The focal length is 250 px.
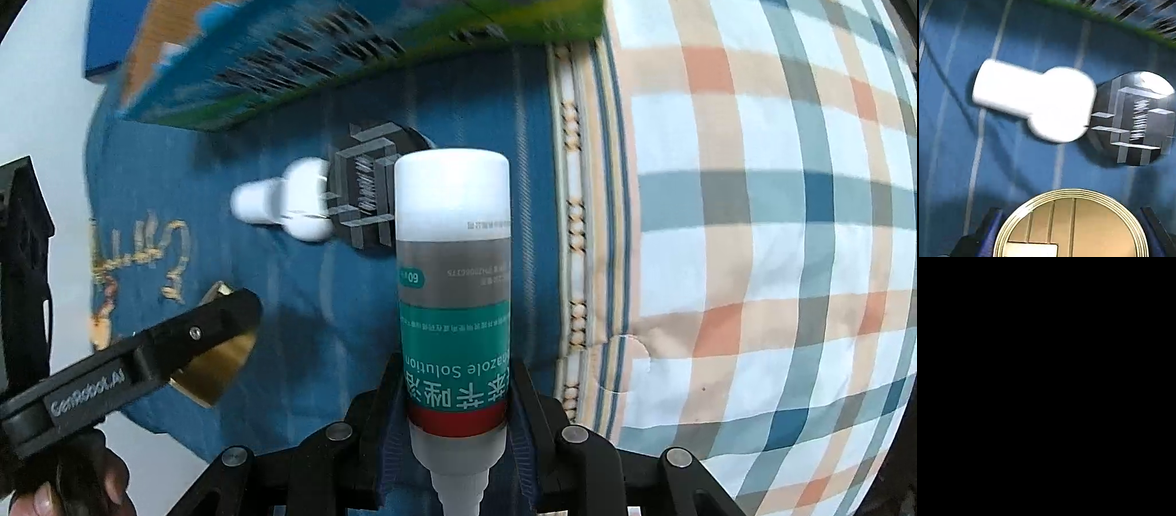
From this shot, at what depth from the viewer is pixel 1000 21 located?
5.86 inches

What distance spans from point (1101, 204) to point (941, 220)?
0.352 ft

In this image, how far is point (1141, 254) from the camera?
0.272 ft

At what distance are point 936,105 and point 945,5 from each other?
0.218 ft

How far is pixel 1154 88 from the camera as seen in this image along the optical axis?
0.524 feet

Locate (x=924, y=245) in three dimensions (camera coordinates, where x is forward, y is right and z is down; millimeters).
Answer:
(147, -87, 79)

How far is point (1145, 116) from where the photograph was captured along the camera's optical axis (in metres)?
0.16

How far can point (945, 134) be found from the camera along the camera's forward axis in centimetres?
14.5

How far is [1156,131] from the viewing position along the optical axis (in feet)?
0.53

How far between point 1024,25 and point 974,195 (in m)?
0.11

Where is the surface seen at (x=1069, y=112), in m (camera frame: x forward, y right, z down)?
(0.154, 0.013, -0.010)

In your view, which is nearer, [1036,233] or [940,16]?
[1036,233]

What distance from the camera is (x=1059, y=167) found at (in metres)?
0.16

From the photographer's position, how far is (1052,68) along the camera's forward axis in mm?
152

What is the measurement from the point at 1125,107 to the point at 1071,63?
45 mm

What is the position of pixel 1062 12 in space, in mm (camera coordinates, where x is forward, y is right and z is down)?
(155, 9, -77)

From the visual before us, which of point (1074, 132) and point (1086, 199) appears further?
point (1074, 132)

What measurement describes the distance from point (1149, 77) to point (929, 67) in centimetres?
14.4

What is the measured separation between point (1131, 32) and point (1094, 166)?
0.10 m

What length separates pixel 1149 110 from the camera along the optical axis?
159mm
